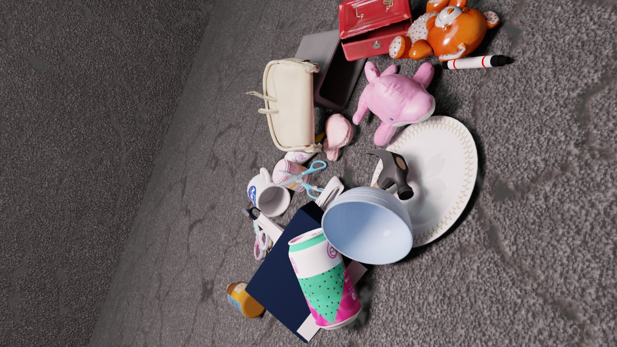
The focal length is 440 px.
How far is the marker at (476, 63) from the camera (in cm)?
75.9
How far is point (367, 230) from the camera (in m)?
0.71
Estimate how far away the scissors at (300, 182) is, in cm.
105.3
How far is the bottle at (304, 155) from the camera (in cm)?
112.5
